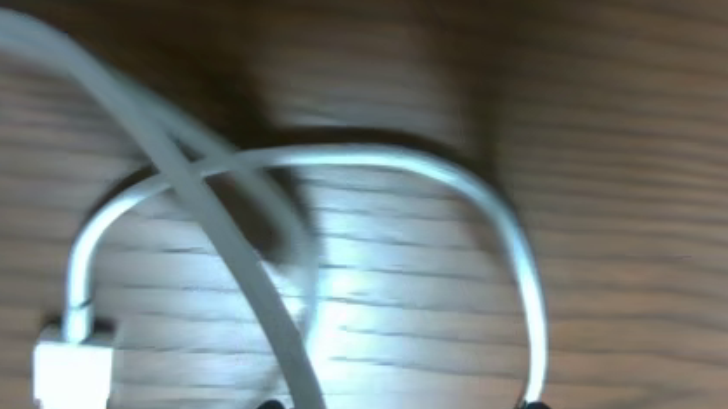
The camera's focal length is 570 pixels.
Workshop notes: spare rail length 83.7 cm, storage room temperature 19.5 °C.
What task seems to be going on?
Possibly handling a cable
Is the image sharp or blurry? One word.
Blurry
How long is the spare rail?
The spare rail is 83.7 cm long.
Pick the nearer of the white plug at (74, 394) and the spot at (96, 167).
the spot at (96, 167)
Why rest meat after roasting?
Resting lets the juices settle so the meat stays moist when it is cut.
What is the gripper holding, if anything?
Nothing clearly visible
